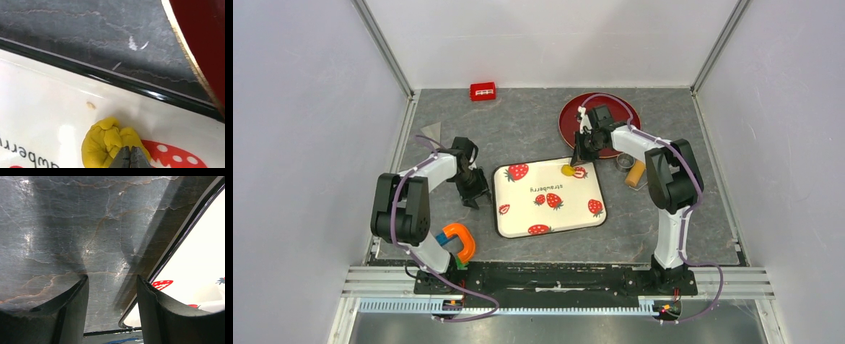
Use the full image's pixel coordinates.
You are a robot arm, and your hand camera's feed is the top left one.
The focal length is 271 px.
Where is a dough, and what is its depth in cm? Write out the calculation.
Pixel: (102, 144)
Edge pixels: (81, 155), (138, 135)
Size in the image = sqrt((138 - 81)**2 + (155 - 135)**2) = 60 px
Real size ~ 3.8 cm
Distance from the camera = focal length * real size / size in the image = 271 * 3.8 / 60 = 17.2 cm
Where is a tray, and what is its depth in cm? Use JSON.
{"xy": [25, 111], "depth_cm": 21.1}
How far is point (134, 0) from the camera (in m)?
0.136
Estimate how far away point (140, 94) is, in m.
0.151
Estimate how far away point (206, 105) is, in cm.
13.5
